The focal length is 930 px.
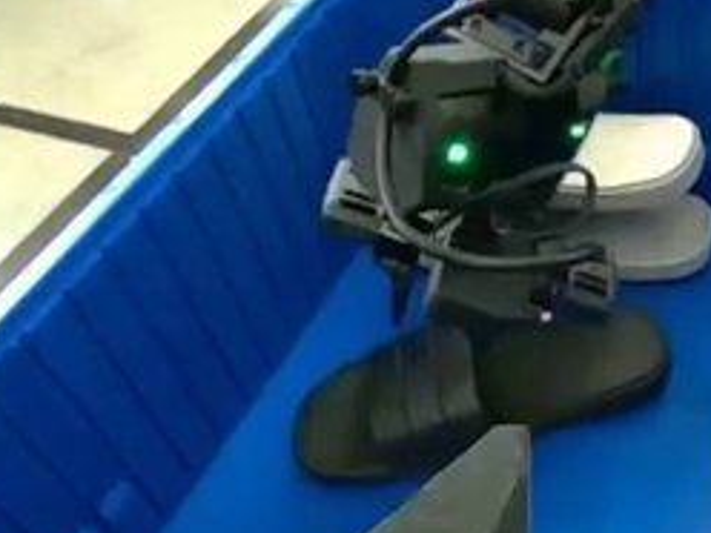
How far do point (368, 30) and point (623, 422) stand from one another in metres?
0.345

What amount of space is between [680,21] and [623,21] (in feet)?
0.614

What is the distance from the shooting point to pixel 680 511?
0.544 meters

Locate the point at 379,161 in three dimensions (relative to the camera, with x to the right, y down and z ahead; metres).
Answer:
(0.014, -0.052, 0.473)

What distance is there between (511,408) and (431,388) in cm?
5.5

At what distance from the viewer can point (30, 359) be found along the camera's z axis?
512mm

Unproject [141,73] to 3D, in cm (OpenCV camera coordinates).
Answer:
(-53.3, -50.0, 262.0)

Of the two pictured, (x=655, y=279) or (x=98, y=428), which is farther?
(x=655, y=279)

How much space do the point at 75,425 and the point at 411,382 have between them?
0.203 meters

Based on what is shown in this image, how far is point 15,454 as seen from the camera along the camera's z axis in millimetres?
513

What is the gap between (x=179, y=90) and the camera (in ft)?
8.315

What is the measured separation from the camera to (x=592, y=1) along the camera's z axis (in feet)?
1.470

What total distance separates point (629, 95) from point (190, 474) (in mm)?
407

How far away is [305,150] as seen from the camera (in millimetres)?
673

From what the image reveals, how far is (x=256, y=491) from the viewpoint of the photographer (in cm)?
63.0

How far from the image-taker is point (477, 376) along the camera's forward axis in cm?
61.8

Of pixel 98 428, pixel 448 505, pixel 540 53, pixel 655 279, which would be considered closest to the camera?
pixel 448 505

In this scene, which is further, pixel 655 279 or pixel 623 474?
pixel 655 279

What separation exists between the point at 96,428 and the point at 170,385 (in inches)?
2.28

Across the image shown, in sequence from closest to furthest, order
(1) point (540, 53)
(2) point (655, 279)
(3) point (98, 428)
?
(1) point (540, 53), (3) point (98, 428), (2) point (655, 279)

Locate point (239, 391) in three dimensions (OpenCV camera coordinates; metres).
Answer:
(-0.075, 0.085, 0.661)

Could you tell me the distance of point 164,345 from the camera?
1.934 ft

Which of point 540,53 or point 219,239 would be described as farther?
point 219,239
